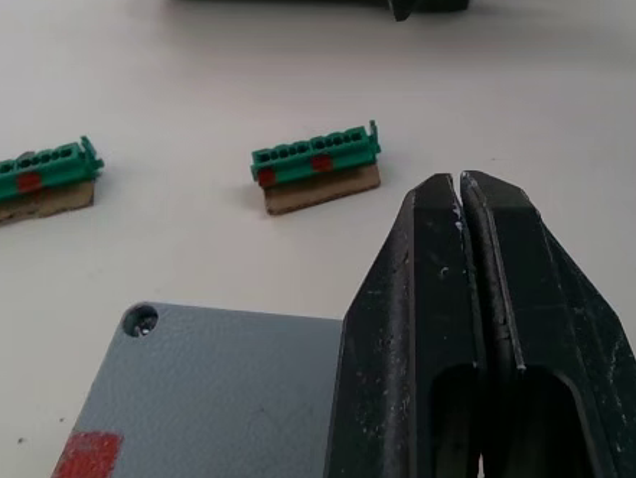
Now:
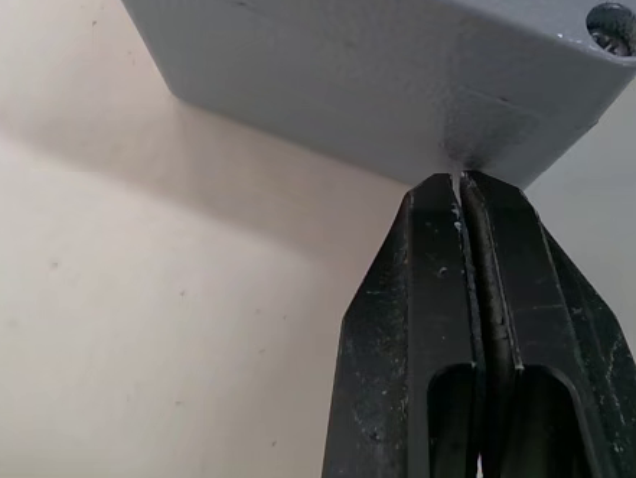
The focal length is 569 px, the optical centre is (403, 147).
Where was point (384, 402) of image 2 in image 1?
on the gripper
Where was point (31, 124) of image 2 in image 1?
out of view
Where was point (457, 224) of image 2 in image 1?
on the gripper
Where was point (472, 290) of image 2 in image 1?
on the gripper
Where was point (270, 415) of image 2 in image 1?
out of view
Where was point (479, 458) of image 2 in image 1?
on the gripper
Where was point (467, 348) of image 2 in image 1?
on the gripper
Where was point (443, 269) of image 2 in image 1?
on the gripper
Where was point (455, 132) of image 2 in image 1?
out of view
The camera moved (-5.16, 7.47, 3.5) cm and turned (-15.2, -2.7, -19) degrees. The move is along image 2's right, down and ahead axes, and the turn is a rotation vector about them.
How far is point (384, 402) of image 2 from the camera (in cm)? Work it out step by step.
In image 1: it moves with the camera, so can't triangulate
Depth: about 5.5 cm
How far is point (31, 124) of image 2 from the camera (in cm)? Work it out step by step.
In image 1: out of view, so can't triangulate
Depth: about 10.7 cm
